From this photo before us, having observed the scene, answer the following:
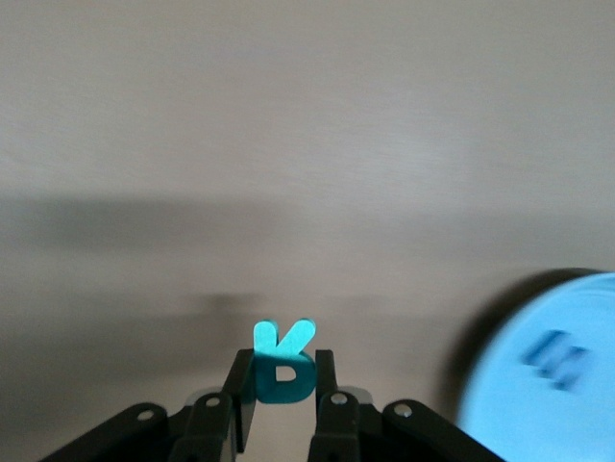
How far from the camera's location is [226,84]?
8.31 inches

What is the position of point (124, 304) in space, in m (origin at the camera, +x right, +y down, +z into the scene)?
(-0.108, 0.042, 0.215)

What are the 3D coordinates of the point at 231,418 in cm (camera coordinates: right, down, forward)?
(-2.4, 5.6, 11.1)

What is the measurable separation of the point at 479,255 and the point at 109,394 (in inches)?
9.61

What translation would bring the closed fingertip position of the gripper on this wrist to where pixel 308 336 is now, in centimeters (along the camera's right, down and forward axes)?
(1.1, -1.9, -1.6)

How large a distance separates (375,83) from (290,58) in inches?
2.05

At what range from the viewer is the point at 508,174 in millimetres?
239

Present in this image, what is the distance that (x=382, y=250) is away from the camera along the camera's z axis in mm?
233

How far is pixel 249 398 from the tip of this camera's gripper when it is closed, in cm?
2.8

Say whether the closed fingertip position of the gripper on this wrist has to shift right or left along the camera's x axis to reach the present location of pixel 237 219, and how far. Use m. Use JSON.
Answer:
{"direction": "left", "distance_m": 0.031}

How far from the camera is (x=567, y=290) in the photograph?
224mm

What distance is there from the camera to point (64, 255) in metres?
0.208

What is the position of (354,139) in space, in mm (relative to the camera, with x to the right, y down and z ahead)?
(27, -56, 224)

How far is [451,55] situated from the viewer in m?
0.226

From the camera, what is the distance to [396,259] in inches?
9.22

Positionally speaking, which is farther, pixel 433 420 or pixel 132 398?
pixel 132 398

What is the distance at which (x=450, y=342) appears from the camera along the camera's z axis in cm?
24.4

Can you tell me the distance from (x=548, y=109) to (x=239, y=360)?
0.241 m

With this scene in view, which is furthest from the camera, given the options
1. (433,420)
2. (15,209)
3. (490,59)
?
(490,59)

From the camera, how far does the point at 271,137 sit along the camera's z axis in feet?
0.713

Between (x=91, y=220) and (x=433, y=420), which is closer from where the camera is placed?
(x=433, y=420)

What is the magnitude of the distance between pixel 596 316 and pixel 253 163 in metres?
0.248

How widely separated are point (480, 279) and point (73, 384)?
0.258 metres

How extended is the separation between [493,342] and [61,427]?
0.264 meters

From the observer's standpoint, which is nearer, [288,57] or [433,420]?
[433,420]

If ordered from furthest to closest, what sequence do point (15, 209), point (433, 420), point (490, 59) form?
point (490, 59)
point (15, 209)
point (433, 420)

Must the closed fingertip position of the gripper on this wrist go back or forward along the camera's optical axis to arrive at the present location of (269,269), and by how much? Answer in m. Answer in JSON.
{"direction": "forward", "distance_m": 0.060}
